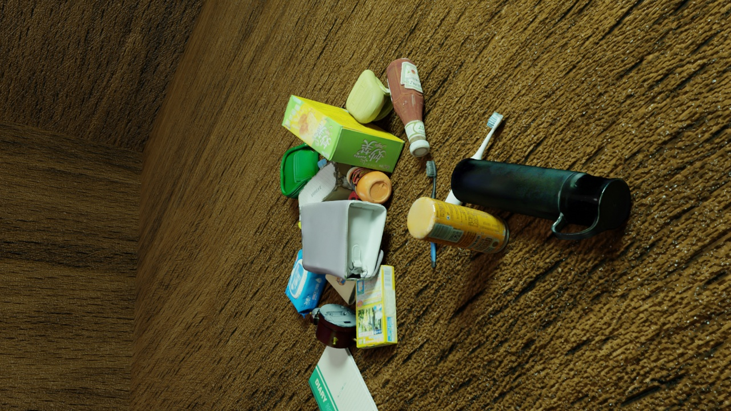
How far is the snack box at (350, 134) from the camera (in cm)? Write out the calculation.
Opposite edges: (285, 109), (395, 166)
Physical size ~ 24.5 cm
Apparent size = sqrt((395 - 285)**2 + (166 - 109)**2) = 124 px
Focal length ~ 520 px
Depth = focal length * physical size / apparent size = 520 * 24.5 / 124 = 102.7 cm
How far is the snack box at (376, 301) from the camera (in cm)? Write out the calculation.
Opposite edges: (381, 265), (384, 345)
Physical size ~ 14.7 cm
Apparent size = sqrt((384 - 381)**2 + (345 - 265)**2) = 80 px
Depth = focal length * physical size / apparent size = 520 * 14.7 / 80 = 95.5 cm
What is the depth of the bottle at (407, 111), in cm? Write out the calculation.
Opposite edges: (398, 58), (422, 156)
Physical size ~ 18.5 cm
Apparent size = sqrt((422 - 398)**2 + (156 - 58)**2) = 101 px
Depth = focal length * physical size / apparent size = 520 * 18.5 / 101 = 95.2 cm
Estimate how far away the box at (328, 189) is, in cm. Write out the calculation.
Opposite edges: (301, 190), (351, 190)
Physical size ~ 11.4 cm
Apparent size = 351 - 301 = 50 px
Depth = focal length * physical size / apparent size = 520 * 11.4 / 50 = 118.6 cm
